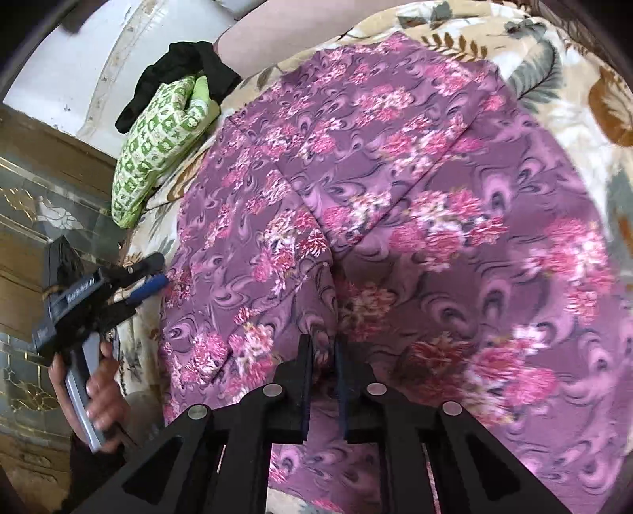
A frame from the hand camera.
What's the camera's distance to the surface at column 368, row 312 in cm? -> 13.9
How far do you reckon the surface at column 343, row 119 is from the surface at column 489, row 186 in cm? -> 16.2
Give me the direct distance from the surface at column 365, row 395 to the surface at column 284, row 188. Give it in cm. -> 18.8
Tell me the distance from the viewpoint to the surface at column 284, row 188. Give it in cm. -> 20.9
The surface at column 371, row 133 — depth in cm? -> 17.8
